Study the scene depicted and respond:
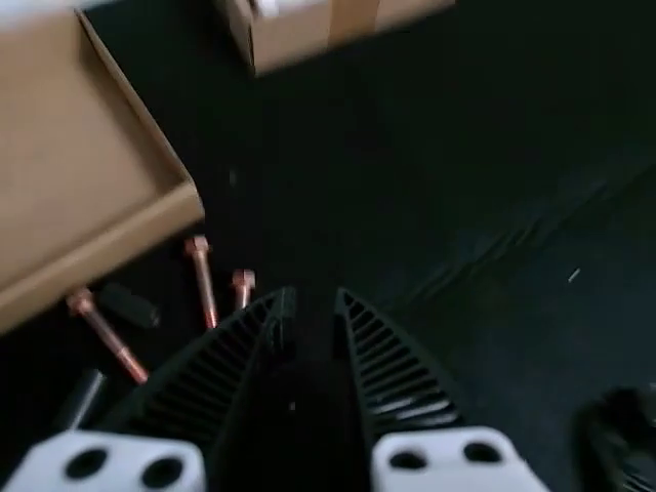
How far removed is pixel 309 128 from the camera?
304 millimetres

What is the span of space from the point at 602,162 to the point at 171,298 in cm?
29.8

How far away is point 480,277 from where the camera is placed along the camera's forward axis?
0.291m

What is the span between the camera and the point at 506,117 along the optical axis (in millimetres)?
324

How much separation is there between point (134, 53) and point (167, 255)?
13.8 centimetres

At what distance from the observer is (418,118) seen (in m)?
0.316

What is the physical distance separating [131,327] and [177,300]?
0.093 ft

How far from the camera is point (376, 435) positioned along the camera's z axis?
81 millimetres

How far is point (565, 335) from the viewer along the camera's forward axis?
0.285m

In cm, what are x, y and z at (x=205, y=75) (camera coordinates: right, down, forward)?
(-7.5, -10.8, 30.8)

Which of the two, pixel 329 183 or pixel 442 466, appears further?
pixel 329 183

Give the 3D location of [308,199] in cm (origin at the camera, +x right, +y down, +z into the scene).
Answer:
(-0.7, -2.5, 29.1)

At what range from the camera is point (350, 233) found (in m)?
0.288

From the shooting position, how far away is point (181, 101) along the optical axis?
0.301 metres

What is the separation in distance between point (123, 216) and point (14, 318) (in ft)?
0.252

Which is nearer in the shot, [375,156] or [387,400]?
[387,400]

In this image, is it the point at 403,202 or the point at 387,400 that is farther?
the point at 403,202

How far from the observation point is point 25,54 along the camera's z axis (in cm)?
28.2

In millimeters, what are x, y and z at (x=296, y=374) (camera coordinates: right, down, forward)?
(-12, 76, 265)

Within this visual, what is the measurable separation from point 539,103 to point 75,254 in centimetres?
31.1

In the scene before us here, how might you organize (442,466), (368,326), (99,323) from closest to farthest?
(442,466) < (368,326) < (99,323)

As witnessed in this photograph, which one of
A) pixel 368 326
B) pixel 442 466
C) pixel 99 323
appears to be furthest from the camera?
pixel 99 323

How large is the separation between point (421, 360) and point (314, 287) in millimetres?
182
